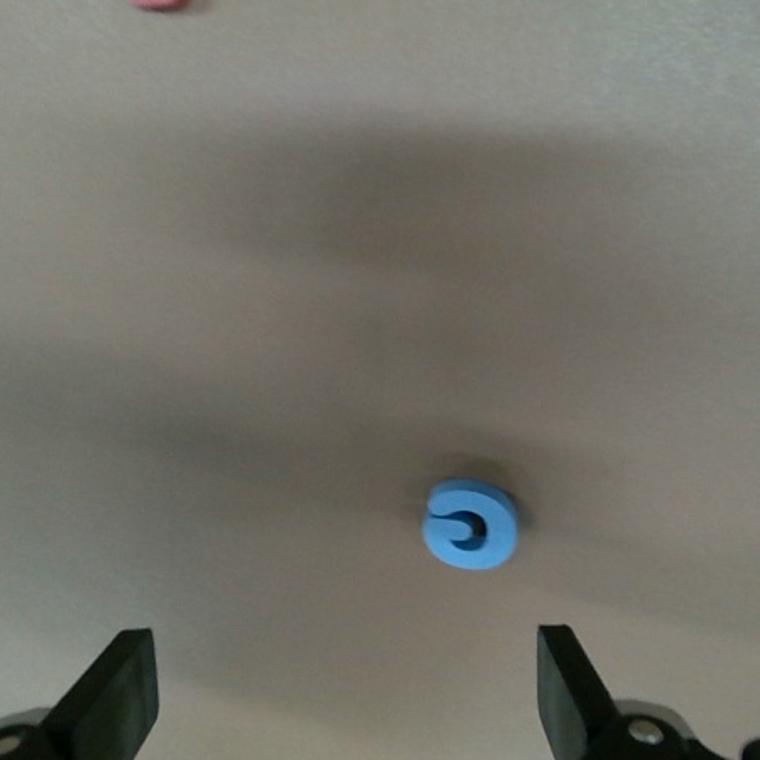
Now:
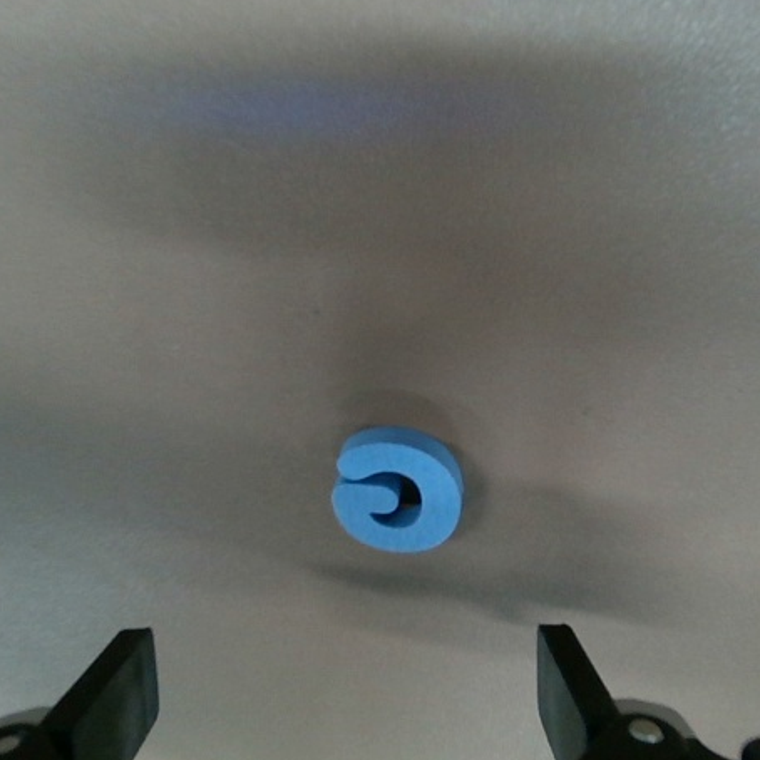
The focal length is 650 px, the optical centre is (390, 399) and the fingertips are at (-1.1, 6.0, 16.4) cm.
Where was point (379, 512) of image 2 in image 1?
[457, 539]
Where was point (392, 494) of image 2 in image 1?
[467, 527]
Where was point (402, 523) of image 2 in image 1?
[473, 547]
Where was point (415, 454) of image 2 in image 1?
[485, 499]
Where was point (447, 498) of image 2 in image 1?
[506, 530]
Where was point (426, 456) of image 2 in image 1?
[492, 500]
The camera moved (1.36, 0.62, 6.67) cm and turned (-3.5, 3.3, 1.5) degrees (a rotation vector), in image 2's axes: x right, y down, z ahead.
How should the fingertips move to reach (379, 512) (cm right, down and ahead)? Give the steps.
In image 1: (457, 539)
Lens distortion: small
Without the rotation = (457, 539) rotated by (3.5, -3.3, -1.5) degrees = (422, 496)
Disparity in x = 422 - 379 = 43 px
Pixels from centre = 422 - 390 = 32 px
Depth = (focal length · move right - pixels from centre · move ahead) / disparity = (650 · 1.36 - 32 · 6.67) / 43 = (884 - 213.44) / 43 = 670.56 / 43 = 15.6 cm
Right of the camera = (x - centre x) · depth / focal length = (379 - 390) · 15.6 / 650 = -0.3 cm
Down from the camera = (y - centre y) · depth / focal length = (512 - 399) · 15.6 / 650 = 2.7 cm
From the fingertips = (right, down, depth) - fingertips = (-0.3, 2.7, 15.6) - (-1.1, 6.0, 16.4) = (0.8, -3.3, -0.8) cm
Between the fingers? no
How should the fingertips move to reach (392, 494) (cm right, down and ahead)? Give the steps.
In image 1: (467, 527)
Lens distortion: small
Without the rotation = (467, 527) rotated by (3.5, -3.3, -1.5) degrees = (431, 484)
Disparity in x = 431 - 392 = 39 px
Pixels from centre = 431 - 390 = 41 px
Depth = (focal length · move right - pixels from centre · move ahead) / disparity = (650 · 1.36 - 41 · 6.67) / 39 = (884 - 273.47) / 39 = 610.53 / 39 = 15.7 cm
Right of the camera = (x - centre x) · depth / focal length = (392 - 390) · 15.7 / 650 = 0.0 cm
Down from the camera = (y - centre y) · depth / focal length = (494 - 399) · 15.7 / 650 = 2.3 cm
From the fingertips = (right, down, depth) - fingertips = (0.0, 2.3, 15.7) - (-1.1, 6.0, 16.4) = (1.1, -3.7, -0.7) cm
Between the fingers? no
